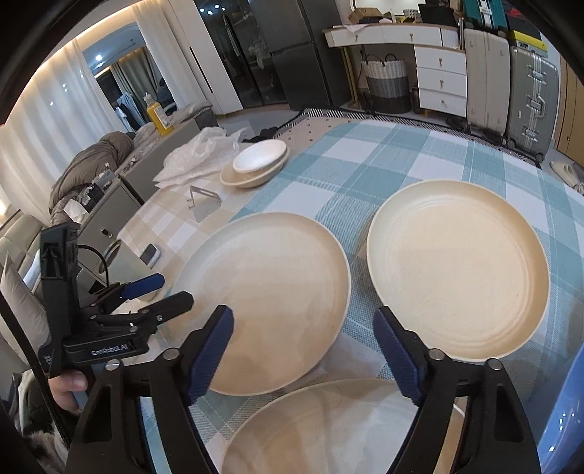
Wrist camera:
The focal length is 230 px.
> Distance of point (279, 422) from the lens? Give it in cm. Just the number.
14
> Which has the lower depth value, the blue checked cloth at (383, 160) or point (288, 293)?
point (288, 293)
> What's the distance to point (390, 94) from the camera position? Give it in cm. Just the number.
136
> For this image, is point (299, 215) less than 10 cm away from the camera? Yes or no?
no
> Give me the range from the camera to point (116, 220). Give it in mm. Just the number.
820
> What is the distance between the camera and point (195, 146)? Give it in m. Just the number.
0.64
